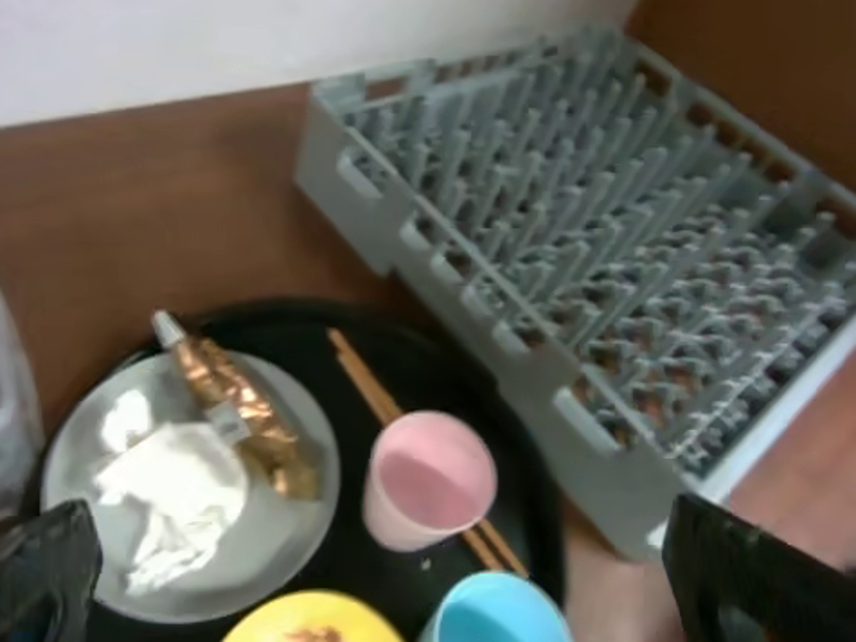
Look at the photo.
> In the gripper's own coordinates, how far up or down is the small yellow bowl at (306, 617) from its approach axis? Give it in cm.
Down: 22.8 cm
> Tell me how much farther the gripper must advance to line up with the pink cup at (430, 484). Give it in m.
About 0.231 m
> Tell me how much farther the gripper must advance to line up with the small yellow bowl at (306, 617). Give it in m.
About 0.156 m
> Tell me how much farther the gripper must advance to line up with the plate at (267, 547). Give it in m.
About 0.211 m
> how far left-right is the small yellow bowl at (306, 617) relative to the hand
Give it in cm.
Left: 4.5 cm
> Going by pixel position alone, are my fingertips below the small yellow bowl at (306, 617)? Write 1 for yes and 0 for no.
0
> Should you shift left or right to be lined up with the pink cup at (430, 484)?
Right
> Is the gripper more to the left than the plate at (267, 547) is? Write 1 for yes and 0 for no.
0
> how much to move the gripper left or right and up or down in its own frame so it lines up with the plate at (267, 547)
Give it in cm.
Left: 7.9 cm; down: 23.1 cm
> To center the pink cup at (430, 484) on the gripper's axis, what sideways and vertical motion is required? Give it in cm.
Right: 3.0 cm; down: 19.4 cm
